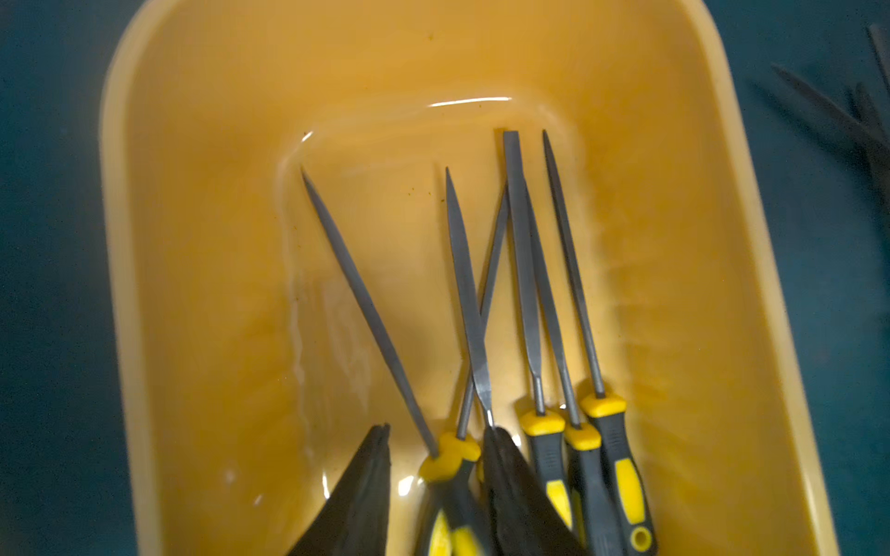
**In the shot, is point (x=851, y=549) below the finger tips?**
yes

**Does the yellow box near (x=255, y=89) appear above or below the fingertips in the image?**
above

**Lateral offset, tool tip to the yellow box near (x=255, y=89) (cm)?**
6.4 cm to the left

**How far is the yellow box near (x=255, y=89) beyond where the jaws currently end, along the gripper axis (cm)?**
6.0 cm

